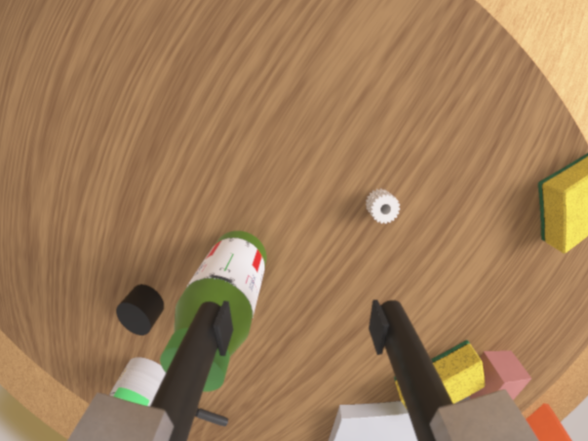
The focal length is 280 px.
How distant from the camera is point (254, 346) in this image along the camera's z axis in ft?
0.81

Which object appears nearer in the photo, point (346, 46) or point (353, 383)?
point (346, 46)

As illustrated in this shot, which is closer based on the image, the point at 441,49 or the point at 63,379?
the point at 441,49

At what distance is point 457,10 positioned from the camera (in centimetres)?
14.6

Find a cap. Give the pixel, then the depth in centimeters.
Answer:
(140,309), 20.1 centimeters

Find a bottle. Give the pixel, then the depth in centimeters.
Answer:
(217, 284), 13.9 centimeters

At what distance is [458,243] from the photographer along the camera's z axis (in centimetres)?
20.8

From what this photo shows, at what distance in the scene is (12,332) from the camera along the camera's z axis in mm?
287

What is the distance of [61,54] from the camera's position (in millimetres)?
159

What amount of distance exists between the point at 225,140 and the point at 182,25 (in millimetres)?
95

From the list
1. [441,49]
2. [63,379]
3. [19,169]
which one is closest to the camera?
[441,49]

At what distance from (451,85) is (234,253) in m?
0.20

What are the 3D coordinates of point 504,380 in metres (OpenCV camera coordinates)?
(0.223, 0.171, 0.206)

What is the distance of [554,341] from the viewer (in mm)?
257

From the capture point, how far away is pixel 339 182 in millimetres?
195

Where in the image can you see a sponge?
(458, 371)

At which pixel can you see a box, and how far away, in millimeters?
(372, 428), 268 millimeters

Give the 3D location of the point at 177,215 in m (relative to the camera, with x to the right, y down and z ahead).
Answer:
(-0.090, -0.004, 0.206)

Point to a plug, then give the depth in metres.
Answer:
[212,417], 0.284 metres

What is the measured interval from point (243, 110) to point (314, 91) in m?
0.05

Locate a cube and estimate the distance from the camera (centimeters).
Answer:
(502, 374), 21.5 centimeters

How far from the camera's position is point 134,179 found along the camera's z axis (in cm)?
19.7

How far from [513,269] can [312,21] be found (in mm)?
282
